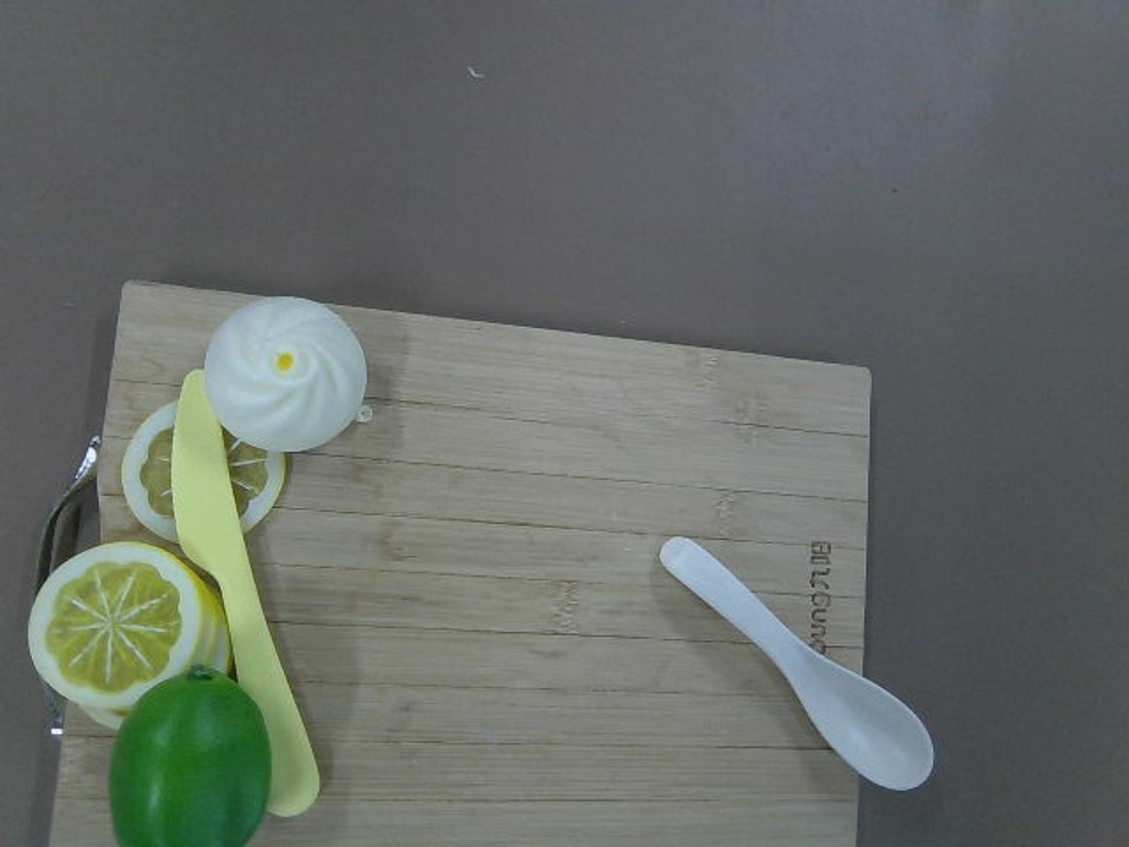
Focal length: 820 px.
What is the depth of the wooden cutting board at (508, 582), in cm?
36.7
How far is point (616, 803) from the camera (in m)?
0.350
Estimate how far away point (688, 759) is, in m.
0.359
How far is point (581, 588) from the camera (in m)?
0.357
